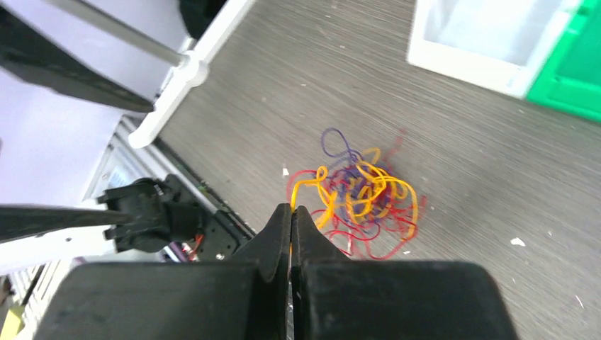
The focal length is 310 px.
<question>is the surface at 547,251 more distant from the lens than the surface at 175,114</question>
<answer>Nope.</answer>
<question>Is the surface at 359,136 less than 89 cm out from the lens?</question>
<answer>Yep.</answer>
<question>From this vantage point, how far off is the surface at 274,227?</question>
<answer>10.8 cm.</answer>
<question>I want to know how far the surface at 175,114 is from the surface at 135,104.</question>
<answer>41.3 cm.</answer>
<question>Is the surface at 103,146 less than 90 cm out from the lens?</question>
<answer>Yep.</answer>
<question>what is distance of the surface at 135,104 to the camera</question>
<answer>18.5 cm.</answer>
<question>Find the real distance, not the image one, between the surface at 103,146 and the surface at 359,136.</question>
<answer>56.5 cm.</answer>
